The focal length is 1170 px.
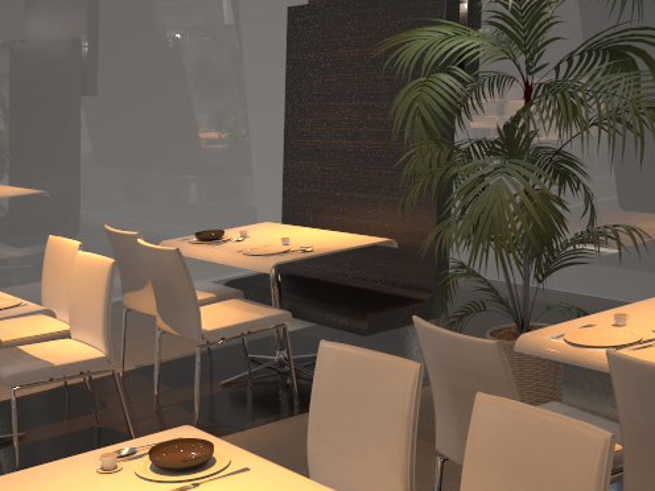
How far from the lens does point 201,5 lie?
8453mm

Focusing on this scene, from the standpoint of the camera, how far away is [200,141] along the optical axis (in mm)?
8548

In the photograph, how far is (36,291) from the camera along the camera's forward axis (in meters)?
7.89

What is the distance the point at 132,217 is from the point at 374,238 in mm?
2750

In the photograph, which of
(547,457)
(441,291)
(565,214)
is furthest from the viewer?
(565,214)

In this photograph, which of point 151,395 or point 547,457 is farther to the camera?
point 151,395

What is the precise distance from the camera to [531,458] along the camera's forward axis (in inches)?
106

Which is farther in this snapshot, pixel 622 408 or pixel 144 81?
pixel 144 81

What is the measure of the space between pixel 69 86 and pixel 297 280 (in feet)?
7.65

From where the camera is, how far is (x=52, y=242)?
5.99 meters

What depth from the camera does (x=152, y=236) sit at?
839 cm

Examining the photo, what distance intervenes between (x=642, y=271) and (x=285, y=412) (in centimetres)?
250

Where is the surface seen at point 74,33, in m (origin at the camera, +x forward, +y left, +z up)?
(7.89, 1.73, 1.45)

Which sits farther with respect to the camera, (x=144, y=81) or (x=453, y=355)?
(x=144, y=81)

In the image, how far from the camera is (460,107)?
4.86m

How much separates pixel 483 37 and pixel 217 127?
3.37 metres

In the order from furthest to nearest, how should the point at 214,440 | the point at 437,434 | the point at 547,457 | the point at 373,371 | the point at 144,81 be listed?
the point at 144,81 > the point at 437,434 > the point at 373,371 > the point at 214,440 > the point at 547,457

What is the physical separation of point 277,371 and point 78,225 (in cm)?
237

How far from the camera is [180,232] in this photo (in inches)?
336

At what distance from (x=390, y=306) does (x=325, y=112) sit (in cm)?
137

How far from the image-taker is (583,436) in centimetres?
259

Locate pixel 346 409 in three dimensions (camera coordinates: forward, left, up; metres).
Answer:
(3.36, -0.05, -0.47)

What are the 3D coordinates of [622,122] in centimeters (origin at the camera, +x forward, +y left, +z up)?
(481, -118, 50)
